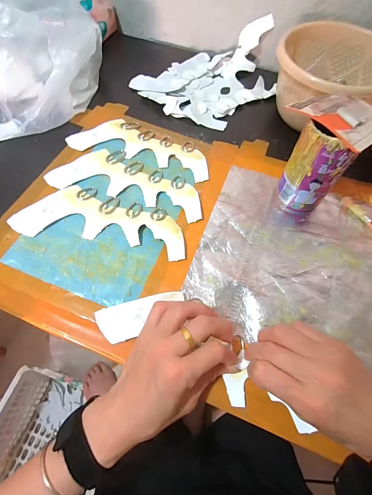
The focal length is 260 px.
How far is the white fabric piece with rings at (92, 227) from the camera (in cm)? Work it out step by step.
Edges: (6, 220), (185, 252)
Actual size ~ 24.1 cm
Size in the image = sqrt((185 - 6)**2 + (252 - 220)**2) = 182 px
Distance from the camera = focal length * actual size / size in the image = 260 * 24.1 / 182 = 34.4 cm
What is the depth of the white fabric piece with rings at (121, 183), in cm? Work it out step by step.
Edges: (46, 174), (202, 215)
Actual size ~ 23.6 cm
Size in the image = sqrt((202 - 46)**2 + (215 - 174)**2) = 161 px
Distance from the camera = focal length * actual size / size in the image = 260 * 23.6 / 161 = 38.1 cm
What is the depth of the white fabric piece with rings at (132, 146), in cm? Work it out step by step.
Edges: (65, 139), (208, 177)
Actual size ~ 23.7 cm
Size in the image = sqrt((208 - 65)**2 + (177 - 139)**2) = 148 px
Distance from the camera = focal length * actual size / size in the image = 260 * 23.7 / 148 = 41.6 cm
